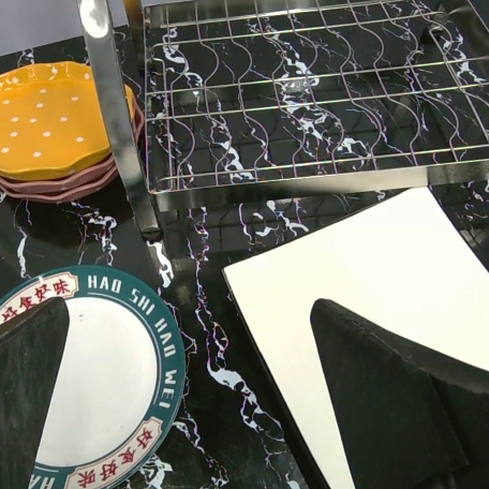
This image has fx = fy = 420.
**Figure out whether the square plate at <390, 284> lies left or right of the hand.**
right

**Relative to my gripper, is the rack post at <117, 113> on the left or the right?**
left

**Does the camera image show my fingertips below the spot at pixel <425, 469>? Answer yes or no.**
no

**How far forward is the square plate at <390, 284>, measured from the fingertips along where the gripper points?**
133 mm

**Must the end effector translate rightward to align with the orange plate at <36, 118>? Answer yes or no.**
no

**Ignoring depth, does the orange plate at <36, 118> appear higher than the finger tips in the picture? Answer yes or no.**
yes

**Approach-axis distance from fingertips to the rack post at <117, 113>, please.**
193 mm

